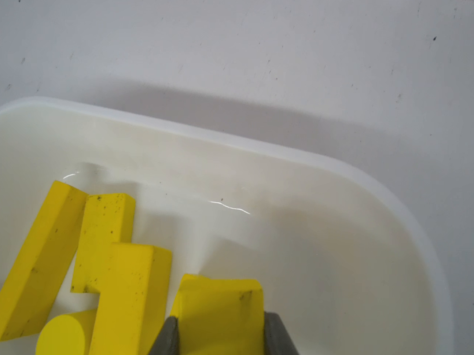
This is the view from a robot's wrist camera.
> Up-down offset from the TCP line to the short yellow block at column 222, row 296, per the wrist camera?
20 mm up.
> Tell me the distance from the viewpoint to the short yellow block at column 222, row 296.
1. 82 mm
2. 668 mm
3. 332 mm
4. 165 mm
1
